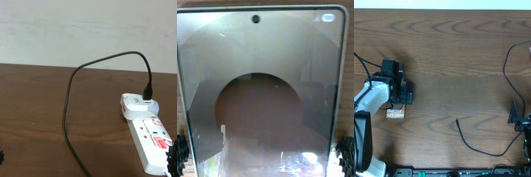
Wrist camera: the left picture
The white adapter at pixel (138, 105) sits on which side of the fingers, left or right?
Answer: right
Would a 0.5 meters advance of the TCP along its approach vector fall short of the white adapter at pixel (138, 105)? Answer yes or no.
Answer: no
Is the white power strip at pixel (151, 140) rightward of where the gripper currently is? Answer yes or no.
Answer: yes
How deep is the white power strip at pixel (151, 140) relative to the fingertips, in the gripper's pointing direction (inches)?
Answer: 6.6 inches
